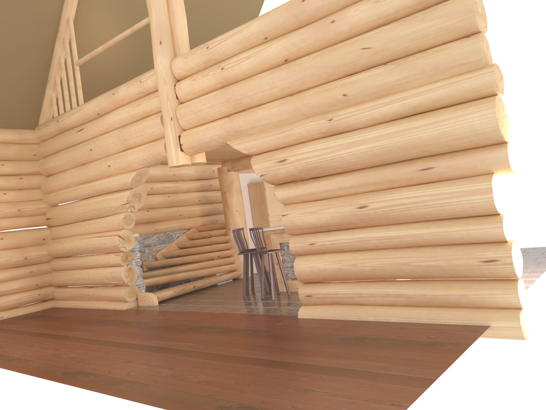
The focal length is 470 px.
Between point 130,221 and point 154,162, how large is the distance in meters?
1.66

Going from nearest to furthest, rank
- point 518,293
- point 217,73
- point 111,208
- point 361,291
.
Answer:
point 518,293 < point 361,291 < point 217,73 < point 111,208

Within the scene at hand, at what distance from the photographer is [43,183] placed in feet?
37.9

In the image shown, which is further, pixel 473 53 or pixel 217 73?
pixel 217 73

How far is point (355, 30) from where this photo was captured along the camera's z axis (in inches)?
241

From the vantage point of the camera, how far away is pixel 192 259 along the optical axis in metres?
11.9

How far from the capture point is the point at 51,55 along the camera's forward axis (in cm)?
1100

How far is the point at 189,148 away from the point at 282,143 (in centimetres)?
201

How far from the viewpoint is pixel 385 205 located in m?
5.85

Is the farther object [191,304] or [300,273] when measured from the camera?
[191,304]

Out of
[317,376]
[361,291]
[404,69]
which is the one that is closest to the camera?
[317,376]

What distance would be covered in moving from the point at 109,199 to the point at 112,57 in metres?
4.30

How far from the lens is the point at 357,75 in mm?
6071

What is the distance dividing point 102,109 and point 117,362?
5915 millimetres

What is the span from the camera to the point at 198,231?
42.8 ft

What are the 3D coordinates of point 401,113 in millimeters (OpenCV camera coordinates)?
(1561, -1107, 5756)

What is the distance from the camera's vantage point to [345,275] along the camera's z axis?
6.33 m

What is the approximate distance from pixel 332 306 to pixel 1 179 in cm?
857

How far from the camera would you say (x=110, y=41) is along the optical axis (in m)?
9.67

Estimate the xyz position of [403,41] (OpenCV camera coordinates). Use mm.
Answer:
(1548, -1940, 5613)

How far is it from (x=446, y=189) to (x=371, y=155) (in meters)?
1.02

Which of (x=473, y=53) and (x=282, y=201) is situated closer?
(x=473, y=53)

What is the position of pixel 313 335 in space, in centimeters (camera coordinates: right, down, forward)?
(49, 158, 573)
